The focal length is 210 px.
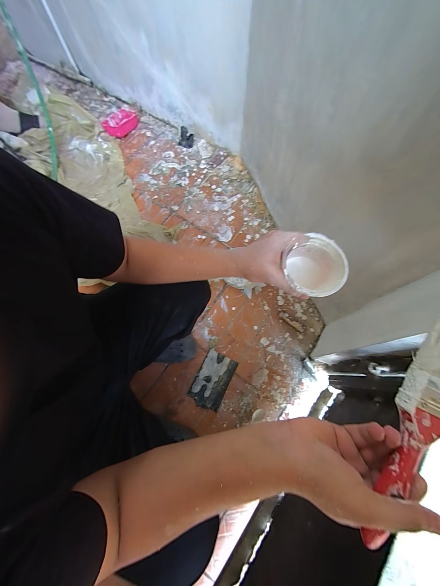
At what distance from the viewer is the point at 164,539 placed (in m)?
0.227

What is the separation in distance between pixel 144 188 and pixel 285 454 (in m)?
1.135

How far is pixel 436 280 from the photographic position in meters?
0.344

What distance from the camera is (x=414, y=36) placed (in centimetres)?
30.5

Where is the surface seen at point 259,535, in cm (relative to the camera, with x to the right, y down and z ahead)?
(9.8, 61.2, 53.4)

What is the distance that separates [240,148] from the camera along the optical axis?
1.012m

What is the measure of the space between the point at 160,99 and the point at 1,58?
1.274 meters

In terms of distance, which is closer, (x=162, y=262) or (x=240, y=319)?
(x=162, y=262)

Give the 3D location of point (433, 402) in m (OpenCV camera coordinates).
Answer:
(0.191, 0.098, 0.189)

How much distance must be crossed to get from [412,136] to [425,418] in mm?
400

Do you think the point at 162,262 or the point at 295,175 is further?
the point at 295,175

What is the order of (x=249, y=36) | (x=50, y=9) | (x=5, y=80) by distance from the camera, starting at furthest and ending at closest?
1. (x=5, y=80)
2. (x=50, y=9)
3. (x=249, y=36)

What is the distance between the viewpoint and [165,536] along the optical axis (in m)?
0.224

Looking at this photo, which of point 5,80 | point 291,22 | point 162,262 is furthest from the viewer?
point 5,80

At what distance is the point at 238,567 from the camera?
52.4 cm

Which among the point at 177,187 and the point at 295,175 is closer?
the point at 295,175

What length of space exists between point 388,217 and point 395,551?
0.494 metres

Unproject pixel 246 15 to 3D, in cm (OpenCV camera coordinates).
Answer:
(8.2, -85.7, 65.5)

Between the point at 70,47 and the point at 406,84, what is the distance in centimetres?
167.1

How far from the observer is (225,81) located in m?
0.867

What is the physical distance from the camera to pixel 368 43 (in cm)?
36.8

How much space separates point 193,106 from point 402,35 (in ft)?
3.025

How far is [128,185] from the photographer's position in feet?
3.394
